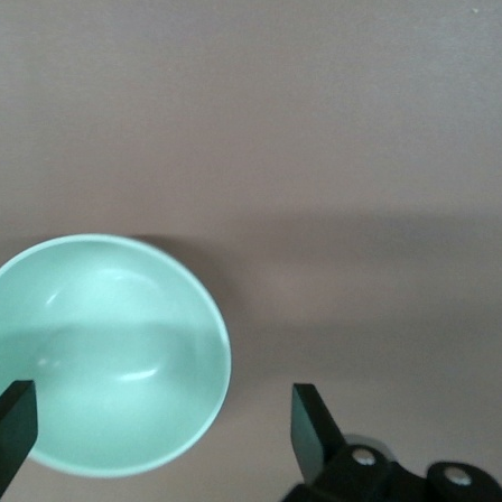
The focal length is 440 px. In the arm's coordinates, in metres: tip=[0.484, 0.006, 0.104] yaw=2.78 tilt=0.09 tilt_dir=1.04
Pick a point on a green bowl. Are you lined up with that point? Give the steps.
Green bowl: pixel (100, 317)
Going straight down, the gripper lands at: (178, 306)
Error right in the image ≈ -0.048 m
Error up in the image ≈ -0.009 m
Image right, in the arm's axes = (cos(yaw), sin(yaw)) = (cos(2.78), sin(2.78)) = (-0.935, 0.354)
Image up, in the arm's axes = (-sin(yaw), cos(yaw)) = (-0.354, -0.935)
Move = error right × image right + error up × image up = -0.048 × (-0.935, 0.354) + (-0.009) × (-0.354, -0.935) = (0.048, -0.009) m
Goal = tip + move = (0.484, 0.006) + (0.048, -0.009) = (0.532, -0.003) m
Length of the move = √(0.048² + (-0.009)²) = 0.049 m
Lined up (within 0.02 m)? 0.049 ≥ 0.02, so no
